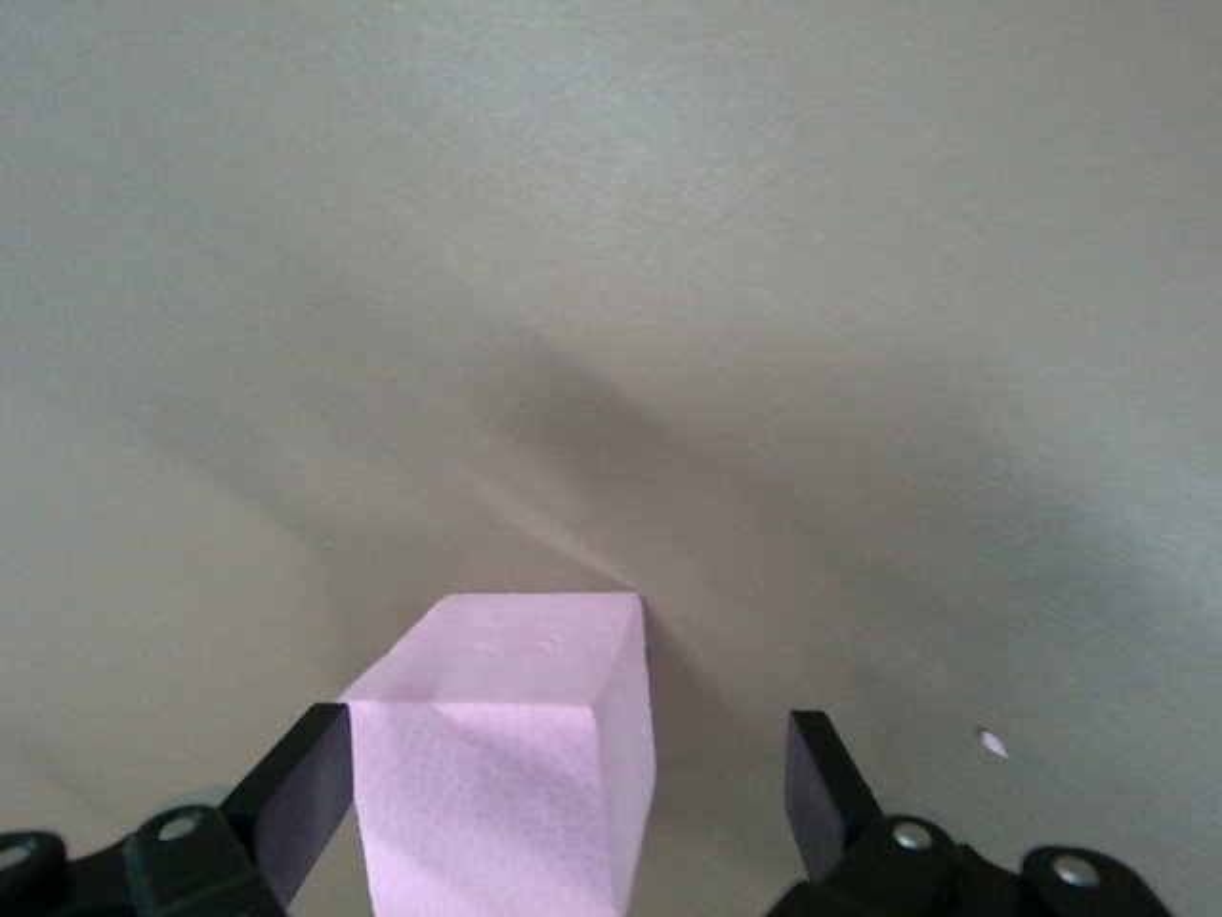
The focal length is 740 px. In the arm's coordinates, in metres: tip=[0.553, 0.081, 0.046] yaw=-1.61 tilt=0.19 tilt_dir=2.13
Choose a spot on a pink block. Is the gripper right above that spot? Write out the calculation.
Pink block: at (503, 726)
Going straight down, the gripper lands at: (570, 746)
Error right in the image ≈ -0.011 m
Error up in the image ≈ 0.012 m
Image right, in the arm's axes = (cos(yaw), sin(yaw)) = (cos(-1.61), sin(-1.61)) = (-0.039, -0.999)
Image up, in the arm's axes = (-sin(yaw), cos(yaw)) = (0.999, -0.039)
Move = error right × image right + error up × image up = -0.011 × (-0.039, -0.999) + 0.012 × (0.999, -0.039) = (0.012, 0.011) m
Goal = tip + move = (0.553, 0.081) + (0.012, 0.011) = (0.565, 0.092) m
Length of the move = √(0.012² + 0.011²) = 0.016 m
Lined up (within 0.02 m)? 0.016 < 0.02, so yes
